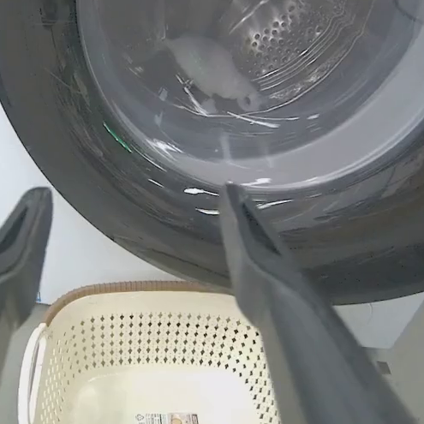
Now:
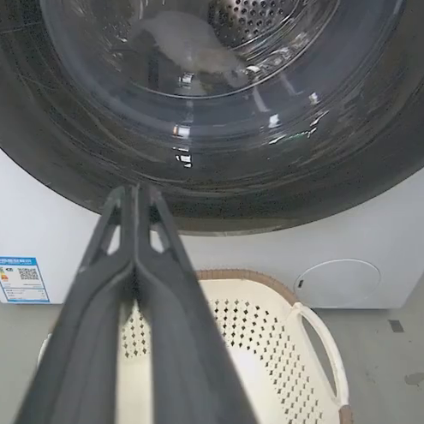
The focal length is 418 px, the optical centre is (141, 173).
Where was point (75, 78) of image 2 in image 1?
[101, 76]
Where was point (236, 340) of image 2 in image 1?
[223, 360]
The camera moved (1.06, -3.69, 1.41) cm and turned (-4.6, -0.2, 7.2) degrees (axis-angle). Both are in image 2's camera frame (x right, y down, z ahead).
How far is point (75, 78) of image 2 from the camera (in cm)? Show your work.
In image 1: (101, 76)
Lens distortion: small
Without the rotation = (101, 76) rotated by (4.6, 0.2, -7.2) degrees = (87, 46)
Shift in y = 46 − 78 = -32 px
Pixels from centre = 46 − 173 = -127 px
Depth = (focal length × move down − pixels from centre × move ahead) / shift = (418 × (-3.69) − (-127) × 1.41) / (-32) = (-1542.42 − (-179.07)) / (-32) = -1363.35 / (-32) = 42.6 cm
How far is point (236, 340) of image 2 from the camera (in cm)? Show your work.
In image 1: (223, 360)
Lens distortion: small
Without the rotation = (223, 360) rotated by (4.6, 0.2, -7.2) degrees = (242, 310)
Shift in y = 310 − 340 = -30 px
Pixels from centre = 310 − 173 = 137 px
Depth = (focal length × move down − pixels from centre × move ahead) / shift = (418 × (-3.69) − 137 × 1.41) / (-30) = (-1542.42 − 193.17) / (-30) = -1735.59 / (-30) = 57.9 cm
